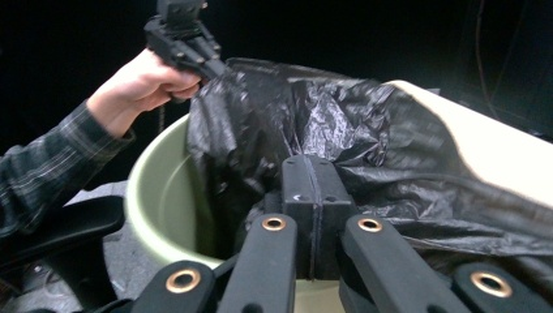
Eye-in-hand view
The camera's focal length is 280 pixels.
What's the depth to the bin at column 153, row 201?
19.3 cm
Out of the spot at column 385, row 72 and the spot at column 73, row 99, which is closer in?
The spot at column 73, row 99
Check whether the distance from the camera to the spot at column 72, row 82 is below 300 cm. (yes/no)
Yes
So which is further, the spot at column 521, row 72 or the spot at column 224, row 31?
The spot at column 521, row 72
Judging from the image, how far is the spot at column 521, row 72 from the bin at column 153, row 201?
175.3 cm
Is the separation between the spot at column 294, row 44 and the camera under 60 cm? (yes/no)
No
